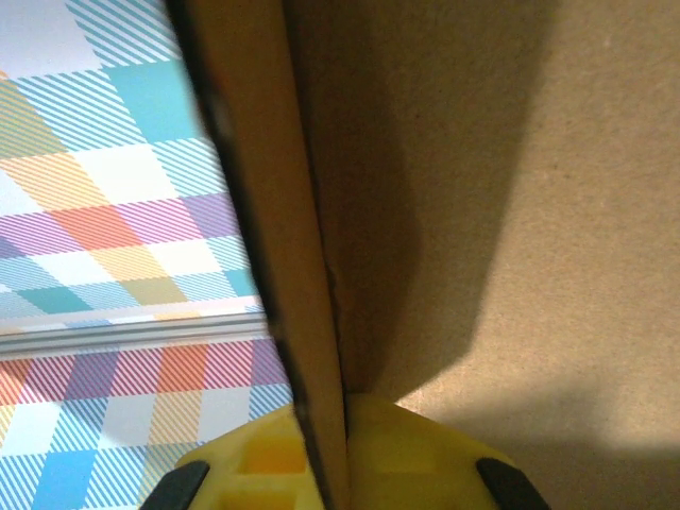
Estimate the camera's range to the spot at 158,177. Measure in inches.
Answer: It's 19.3 inches away.
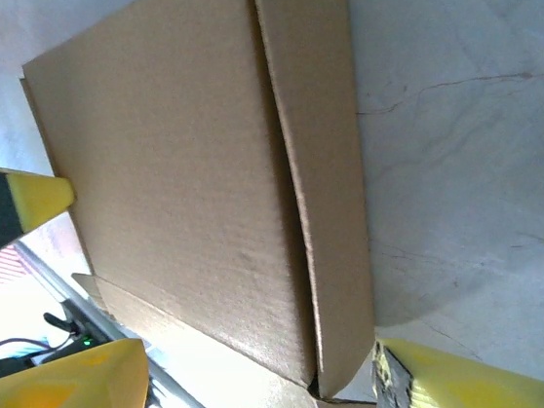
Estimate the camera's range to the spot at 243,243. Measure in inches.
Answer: It's 5.4 inches away.
